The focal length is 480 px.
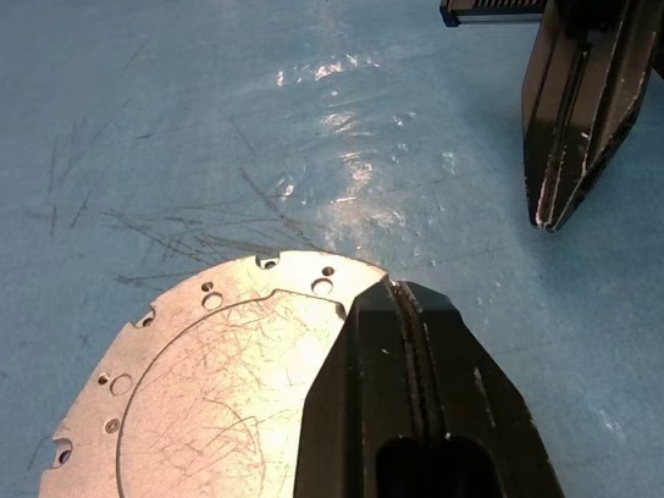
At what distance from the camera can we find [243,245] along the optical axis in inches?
7.38

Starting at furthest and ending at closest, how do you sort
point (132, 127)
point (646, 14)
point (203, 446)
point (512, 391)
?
point (132, 127) → point (646, 14) → point (203, 446) → point (512, 391)

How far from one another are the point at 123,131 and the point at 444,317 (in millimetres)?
220

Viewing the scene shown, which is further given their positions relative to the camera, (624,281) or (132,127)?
(132,127)

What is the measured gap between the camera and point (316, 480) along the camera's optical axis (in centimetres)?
5.8

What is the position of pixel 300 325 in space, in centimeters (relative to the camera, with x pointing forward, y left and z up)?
(12.3, 0.8, -2.0)

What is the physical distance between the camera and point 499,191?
0.180 meters

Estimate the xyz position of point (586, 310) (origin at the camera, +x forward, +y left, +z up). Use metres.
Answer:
(0.146, -0.079, -0.019)

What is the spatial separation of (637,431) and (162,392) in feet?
0.407

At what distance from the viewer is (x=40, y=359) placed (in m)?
0.174

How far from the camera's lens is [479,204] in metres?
0.179

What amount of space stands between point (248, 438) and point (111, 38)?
0.298m

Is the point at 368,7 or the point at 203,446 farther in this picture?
the point at 368,7

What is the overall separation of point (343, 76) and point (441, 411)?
20.6 cm

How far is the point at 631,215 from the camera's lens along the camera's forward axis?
0.162 m

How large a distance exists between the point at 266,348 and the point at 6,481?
9.7 centimetres

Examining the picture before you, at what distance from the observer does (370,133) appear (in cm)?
21.1

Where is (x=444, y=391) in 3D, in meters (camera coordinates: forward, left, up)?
(0.065, -0.015, -0.020)

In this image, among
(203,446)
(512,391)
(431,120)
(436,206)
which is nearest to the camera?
(512,391)

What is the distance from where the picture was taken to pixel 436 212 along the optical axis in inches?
7.10

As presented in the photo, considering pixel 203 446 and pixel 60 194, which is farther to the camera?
pixel 60 194

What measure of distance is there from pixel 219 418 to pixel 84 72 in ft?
0.864

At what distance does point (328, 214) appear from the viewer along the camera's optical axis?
7.43 inches
